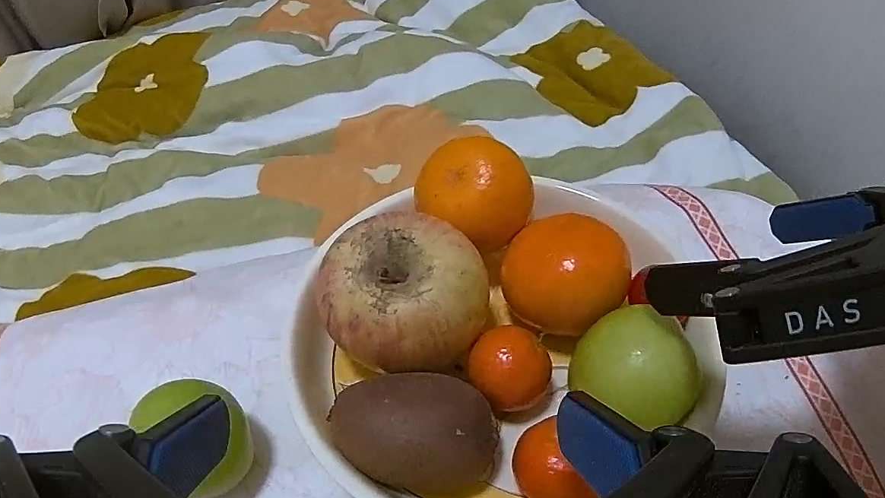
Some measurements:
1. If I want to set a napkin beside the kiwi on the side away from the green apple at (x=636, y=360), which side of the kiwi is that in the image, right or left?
Left
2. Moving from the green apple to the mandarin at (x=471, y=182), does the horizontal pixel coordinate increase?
No
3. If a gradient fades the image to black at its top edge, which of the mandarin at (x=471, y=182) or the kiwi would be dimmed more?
The mandarin
